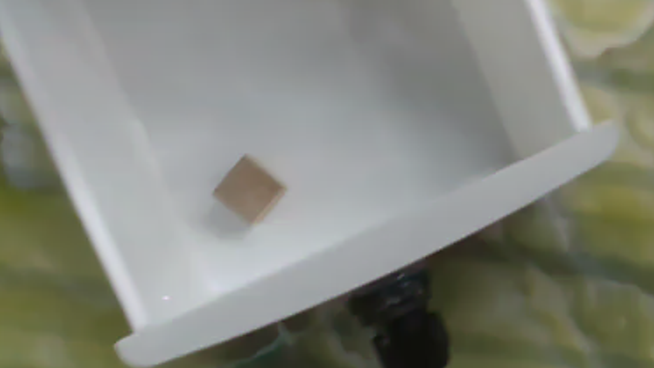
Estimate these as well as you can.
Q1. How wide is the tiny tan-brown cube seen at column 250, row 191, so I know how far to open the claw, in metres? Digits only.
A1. 0.02

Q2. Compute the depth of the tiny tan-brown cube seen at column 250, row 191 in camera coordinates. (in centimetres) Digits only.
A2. 32

